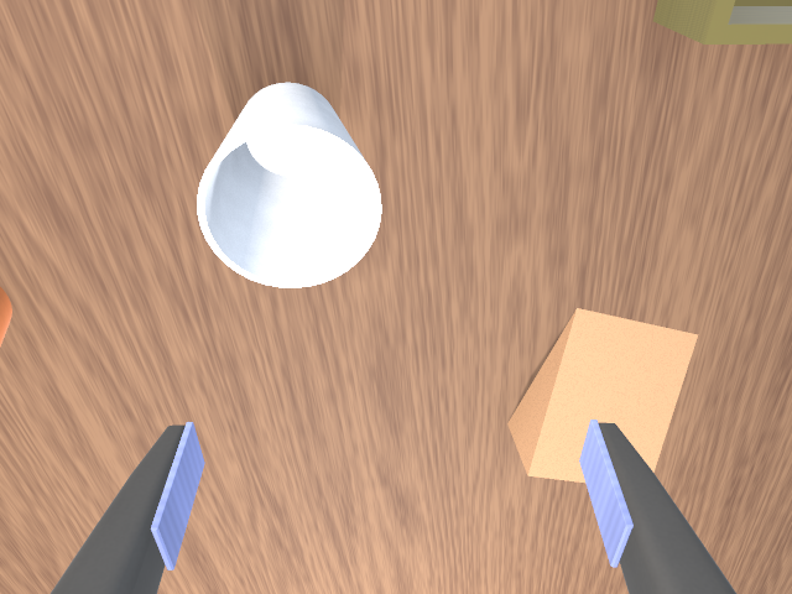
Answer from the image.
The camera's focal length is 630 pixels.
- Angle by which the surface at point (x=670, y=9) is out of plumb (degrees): 0
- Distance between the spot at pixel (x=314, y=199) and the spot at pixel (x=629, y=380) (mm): 263
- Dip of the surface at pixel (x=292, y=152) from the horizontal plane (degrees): 0
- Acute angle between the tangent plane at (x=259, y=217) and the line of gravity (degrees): 7
